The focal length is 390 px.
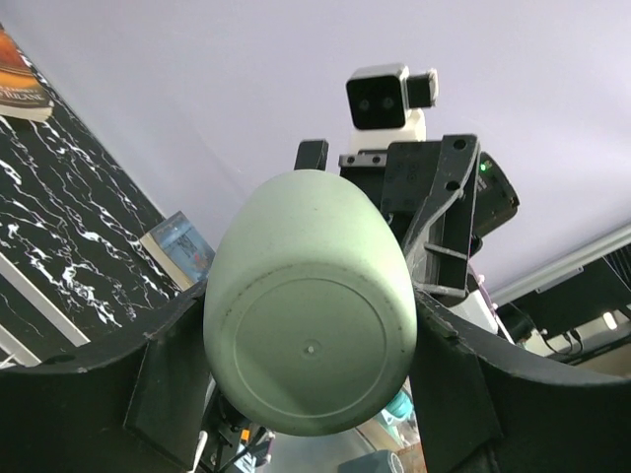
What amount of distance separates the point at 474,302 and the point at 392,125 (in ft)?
0.867

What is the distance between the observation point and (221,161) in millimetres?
741

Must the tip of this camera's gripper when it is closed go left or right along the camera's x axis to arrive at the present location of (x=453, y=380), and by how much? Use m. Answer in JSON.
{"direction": "right", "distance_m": 0.032}

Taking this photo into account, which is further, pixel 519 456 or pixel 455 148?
pixel 455 148

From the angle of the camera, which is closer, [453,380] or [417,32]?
[453,380]

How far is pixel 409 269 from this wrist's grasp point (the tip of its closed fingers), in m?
0.053

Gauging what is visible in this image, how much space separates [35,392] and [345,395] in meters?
0.073

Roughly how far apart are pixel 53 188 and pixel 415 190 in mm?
509

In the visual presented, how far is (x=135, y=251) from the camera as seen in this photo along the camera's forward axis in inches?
23.58

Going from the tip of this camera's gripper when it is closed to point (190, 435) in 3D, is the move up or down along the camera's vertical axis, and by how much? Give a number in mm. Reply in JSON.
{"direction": "down", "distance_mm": 33}

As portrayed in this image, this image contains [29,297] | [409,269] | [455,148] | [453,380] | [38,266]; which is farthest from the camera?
[38,266]

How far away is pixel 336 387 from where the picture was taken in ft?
0.329

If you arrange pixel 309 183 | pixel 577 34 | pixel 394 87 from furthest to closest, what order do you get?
pixel 577 34, pixel 394 87, pixel 309 183

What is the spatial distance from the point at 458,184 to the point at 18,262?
467 millimetres

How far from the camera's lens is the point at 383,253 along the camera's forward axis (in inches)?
3.95

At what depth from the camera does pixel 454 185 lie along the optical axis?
0.729ft

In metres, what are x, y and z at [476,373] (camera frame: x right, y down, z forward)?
(0.031, 0.026, 0.074)

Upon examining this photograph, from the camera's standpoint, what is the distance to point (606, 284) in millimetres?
813

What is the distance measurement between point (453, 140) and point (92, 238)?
0.503 metres

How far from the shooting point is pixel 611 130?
0.693 m

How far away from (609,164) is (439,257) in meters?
0.709

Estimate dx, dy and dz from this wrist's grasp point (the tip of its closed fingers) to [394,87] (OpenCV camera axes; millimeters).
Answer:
(56, -126, 119)

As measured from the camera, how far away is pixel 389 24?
0.650 meters

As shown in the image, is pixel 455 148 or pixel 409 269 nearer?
pixel 409 269

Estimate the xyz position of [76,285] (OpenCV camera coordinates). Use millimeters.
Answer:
(-300, 56, 475)

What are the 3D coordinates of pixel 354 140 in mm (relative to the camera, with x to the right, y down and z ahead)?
(30, -79, 304)

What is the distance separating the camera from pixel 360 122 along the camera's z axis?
11.62 inches
